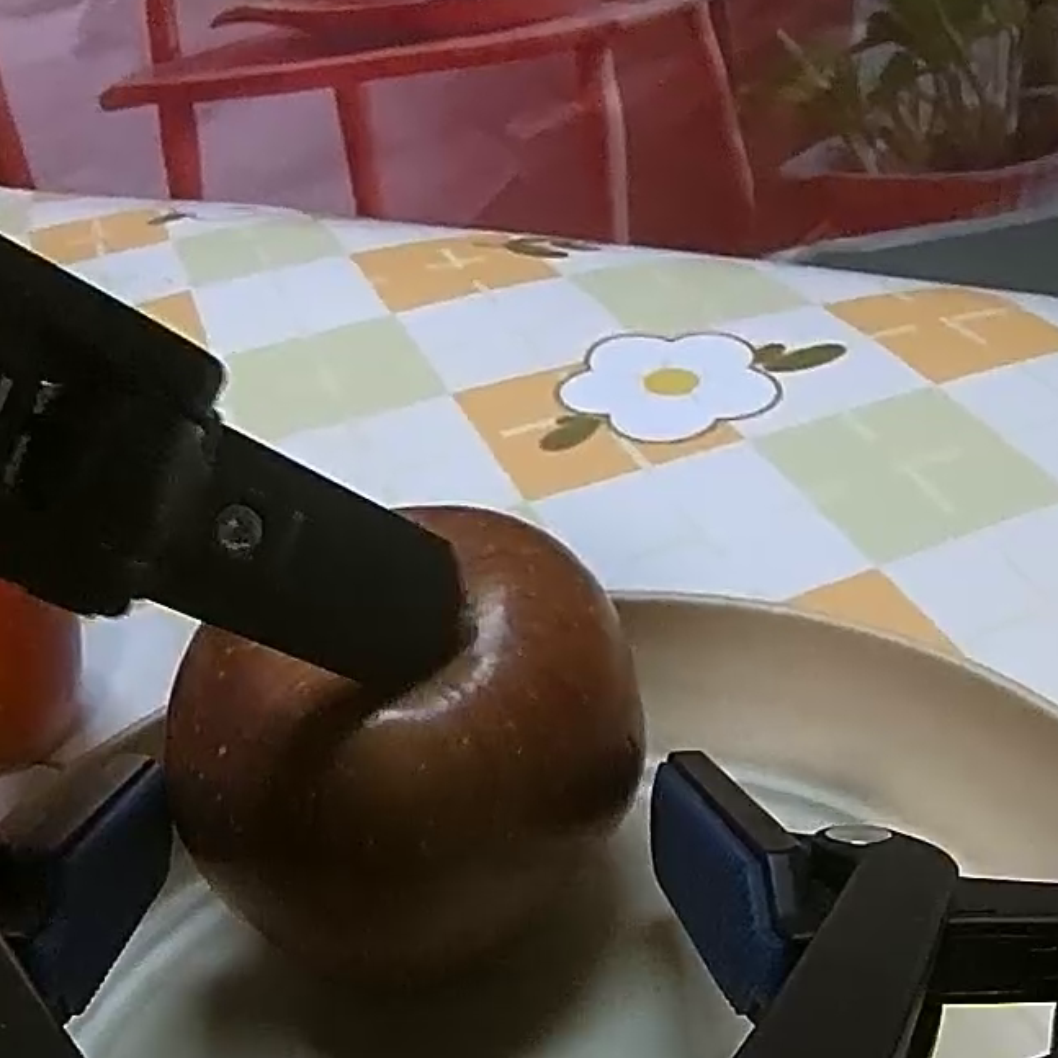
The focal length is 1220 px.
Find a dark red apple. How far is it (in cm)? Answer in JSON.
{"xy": [390, 842], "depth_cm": 12.1}
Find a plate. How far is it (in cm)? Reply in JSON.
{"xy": [836, 723], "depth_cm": 17.8}
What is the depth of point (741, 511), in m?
0.259
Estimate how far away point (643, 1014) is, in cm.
15.8
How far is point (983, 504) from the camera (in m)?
0.246
